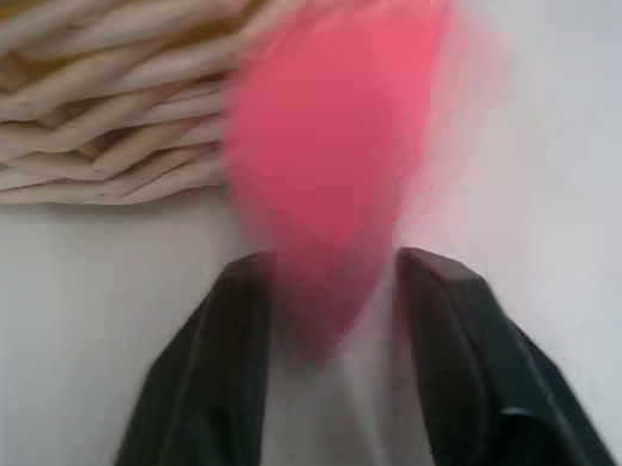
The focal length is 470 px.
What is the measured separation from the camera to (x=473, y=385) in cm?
6.2

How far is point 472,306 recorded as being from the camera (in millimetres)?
69

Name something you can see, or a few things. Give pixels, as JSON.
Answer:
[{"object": "blurred pink fruit", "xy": [321, 161]}]

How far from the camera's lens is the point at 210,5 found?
7.4 centimetres

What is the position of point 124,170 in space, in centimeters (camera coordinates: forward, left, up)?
(10.1, 4.0, 1.3)

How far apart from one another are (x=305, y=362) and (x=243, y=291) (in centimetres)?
2.4

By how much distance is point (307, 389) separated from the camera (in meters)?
0.089

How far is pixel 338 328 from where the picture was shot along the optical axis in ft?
0.290

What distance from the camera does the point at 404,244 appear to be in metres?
0.105

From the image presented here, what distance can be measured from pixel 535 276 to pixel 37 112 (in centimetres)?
10.2

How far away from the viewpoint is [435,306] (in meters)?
0.074

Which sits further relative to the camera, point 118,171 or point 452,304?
point 118,171

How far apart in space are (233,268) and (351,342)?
28 mm

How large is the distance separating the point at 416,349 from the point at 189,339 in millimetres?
37

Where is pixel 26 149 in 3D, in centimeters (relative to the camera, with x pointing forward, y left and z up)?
(9.3, 5.6, 1.7)

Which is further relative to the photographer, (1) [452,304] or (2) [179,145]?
(2) [179,145]

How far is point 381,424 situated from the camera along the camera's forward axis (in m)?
0.091
